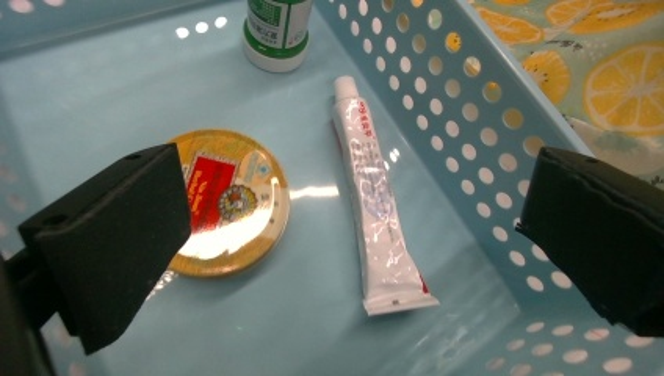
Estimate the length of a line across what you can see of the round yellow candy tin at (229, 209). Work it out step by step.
Real span ≈ 6.7 cm
Endpoints: (228, 274), (232, 133)
Apparent span = √((232 - 228)² + (274 - 133)²) = 141 px
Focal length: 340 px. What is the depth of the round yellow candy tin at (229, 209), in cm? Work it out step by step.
Depth = focal length × real span / apparent span = 340 × 6.7 / 141 = 16.2 cm
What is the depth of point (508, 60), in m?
0.141
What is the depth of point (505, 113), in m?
0.150
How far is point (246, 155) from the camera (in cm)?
16.5
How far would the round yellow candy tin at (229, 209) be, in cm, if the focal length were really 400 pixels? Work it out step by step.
Depth = focal length × real span / apparent span = 400 × 6.7 / 141 = 19.0 cm
